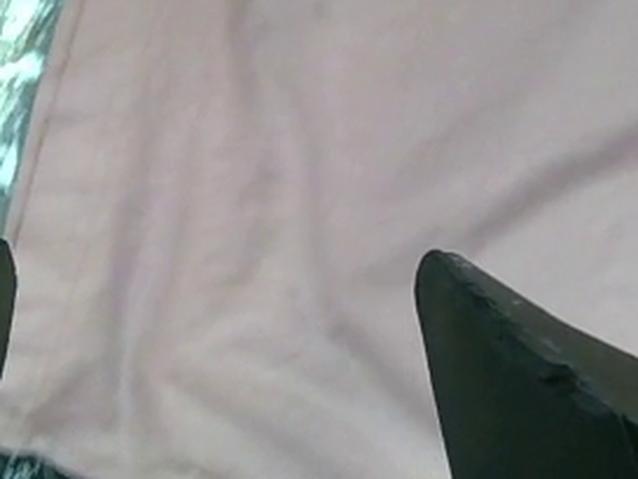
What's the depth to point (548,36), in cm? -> Roughly 33.3 cm from the viewpoint.
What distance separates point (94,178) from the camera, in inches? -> It's roughly 13.2 in from the lens.
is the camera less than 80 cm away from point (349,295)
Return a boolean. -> True
